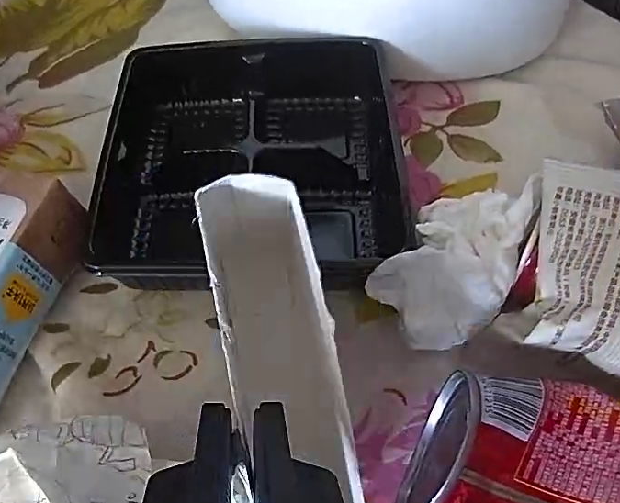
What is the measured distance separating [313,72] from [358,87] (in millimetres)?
22

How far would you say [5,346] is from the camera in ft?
0.58

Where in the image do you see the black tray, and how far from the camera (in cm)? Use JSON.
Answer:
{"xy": [251, 153], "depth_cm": 24.3}

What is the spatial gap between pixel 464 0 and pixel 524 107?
2.84 inches

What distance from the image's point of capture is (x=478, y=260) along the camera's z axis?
171 mm

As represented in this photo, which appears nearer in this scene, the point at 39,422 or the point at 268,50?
the point at 39,422

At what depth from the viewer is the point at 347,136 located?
0.836 feet

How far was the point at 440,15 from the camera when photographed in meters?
0.23

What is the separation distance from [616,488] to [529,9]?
0.21 m

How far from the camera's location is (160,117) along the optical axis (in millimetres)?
256

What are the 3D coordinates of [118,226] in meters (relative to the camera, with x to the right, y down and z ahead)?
(-0.072, -0.010, 0.208)

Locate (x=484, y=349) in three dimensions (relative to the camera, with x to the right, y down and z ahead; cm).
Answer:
(6.5, 3.5, 20.1)

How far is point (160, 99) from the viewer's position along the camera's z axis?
257 millimetres

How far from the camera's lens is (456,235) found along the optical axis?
0.590 ft

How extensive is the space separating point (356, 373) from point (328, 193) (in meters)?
0.08

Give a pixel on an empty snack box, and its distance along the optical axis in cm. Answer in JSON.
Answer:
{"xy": [276, 300], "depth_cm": 12.8}

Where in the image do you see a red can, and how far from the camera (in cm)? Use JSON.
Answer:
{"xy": [546, 484], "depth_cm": 14.3}

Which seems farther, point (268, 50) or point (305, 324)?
point (268, 50)

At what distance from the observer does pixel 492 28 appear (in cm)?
24.3

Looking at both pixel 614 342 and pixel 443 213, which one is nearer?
pixel 614 342
